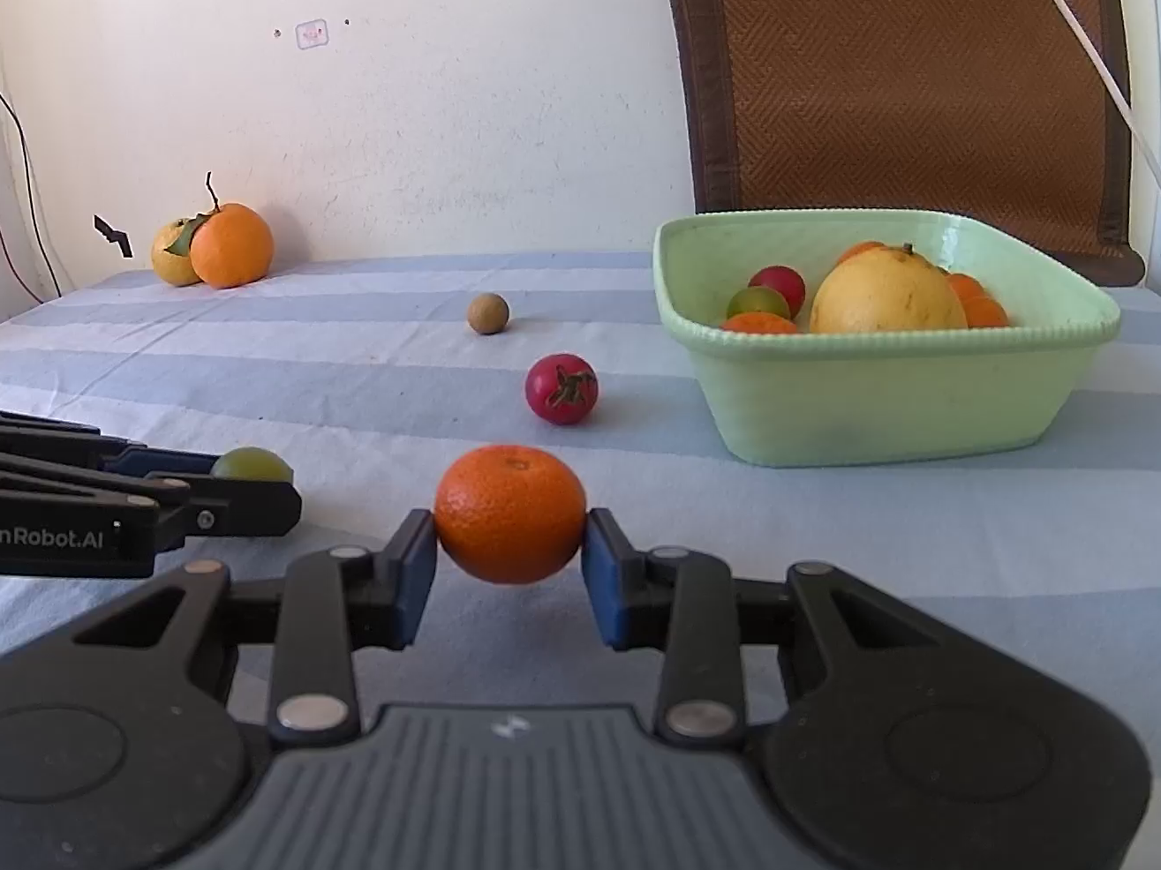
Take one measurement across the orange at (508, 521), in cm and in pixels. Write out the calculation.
True size: about 3.0 cm
Edges: (504, 582), (514, 446)
Size in the image = sqrt((514 - 504)^2 + (582 - 446)^2) = 136 px
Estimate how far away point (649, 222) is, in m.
0.52
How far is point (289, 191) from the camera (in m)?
0.62
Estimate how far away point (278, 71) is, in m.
0.56
